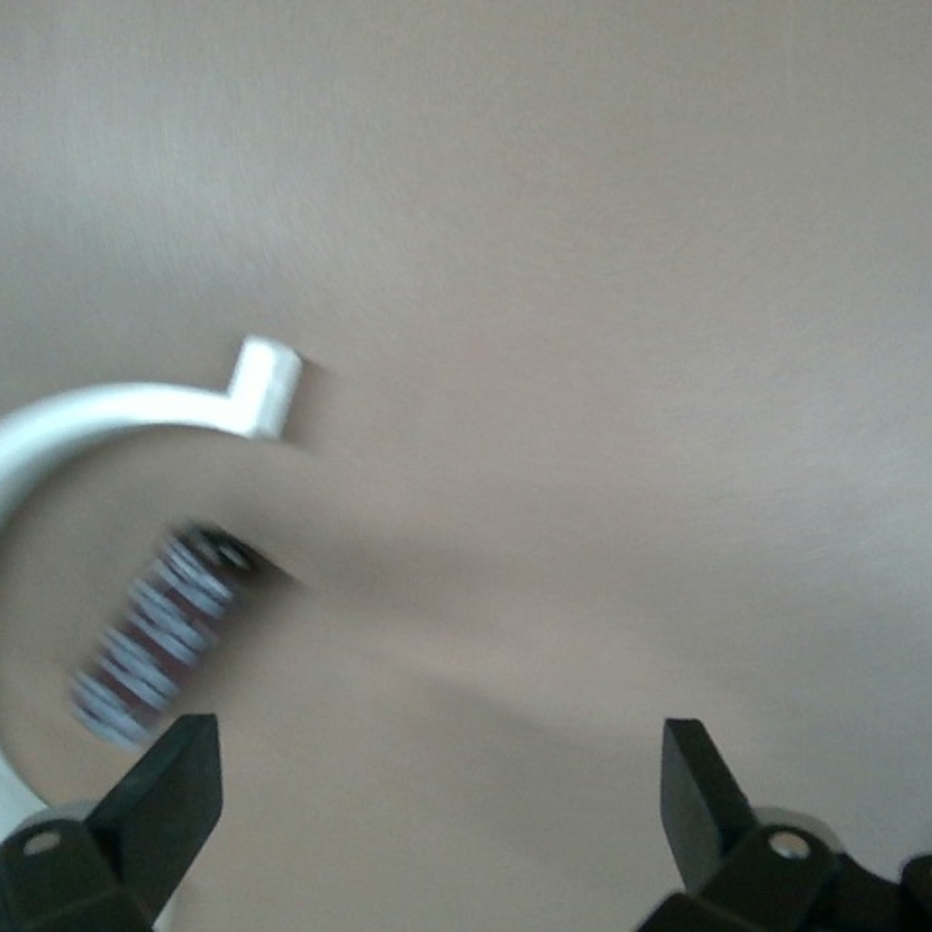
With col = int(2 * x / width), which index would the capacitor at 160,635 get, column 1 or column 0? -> column 0
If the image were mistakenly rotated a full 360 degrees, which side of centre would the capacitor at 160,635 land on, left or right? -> left
